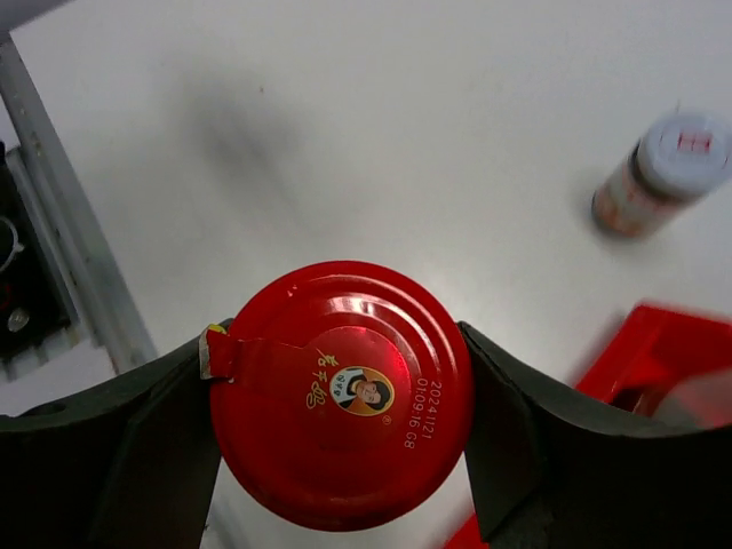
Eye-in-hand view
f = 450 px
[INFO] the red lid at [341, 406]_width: 62 millimeters
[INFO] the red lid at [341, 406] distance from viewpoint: 102 millimeters
